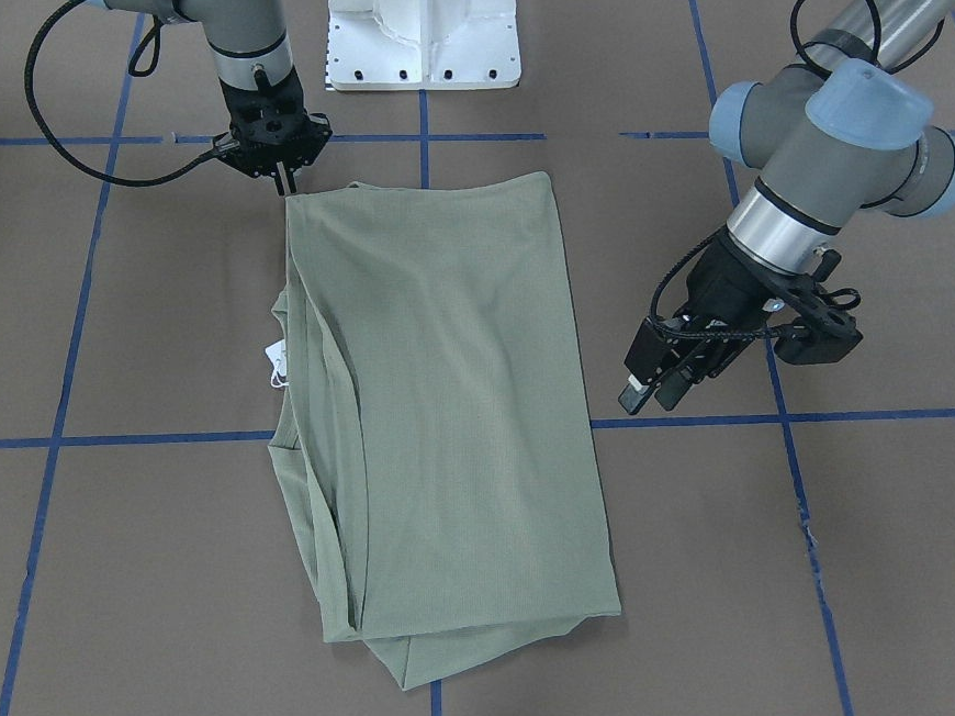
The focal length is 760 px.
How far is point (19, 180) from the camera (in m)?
0.942
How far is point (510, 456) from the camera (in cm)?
80.4
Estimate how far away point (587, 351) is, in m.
0.880
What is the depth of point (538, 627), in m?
0.736
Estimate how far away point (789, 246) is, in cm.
57.4
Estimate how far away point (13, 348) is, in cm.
85.1
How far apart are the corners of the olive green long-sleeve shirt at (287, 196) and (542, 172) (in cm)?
31.9
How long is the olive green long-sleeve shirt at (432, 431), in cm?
55.3
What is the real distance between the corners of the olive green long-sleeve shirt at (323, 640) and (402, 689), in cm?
8.9
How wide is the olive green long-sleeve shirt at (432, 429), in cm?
35.3
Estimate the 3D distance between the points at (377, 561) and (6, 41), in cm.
87.2
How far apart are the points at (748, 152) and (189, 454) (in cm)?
64.4
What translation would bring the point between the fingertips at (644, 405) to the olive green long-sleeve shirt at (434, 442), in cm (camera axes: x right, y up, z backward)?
-20.4, -5.0, -10.9
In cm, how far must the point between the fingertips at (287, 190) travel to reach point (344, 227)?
8.4
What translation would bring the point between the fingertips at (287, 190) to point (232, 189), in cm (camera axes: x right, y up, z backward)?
-7.9, 0.9, -3.9
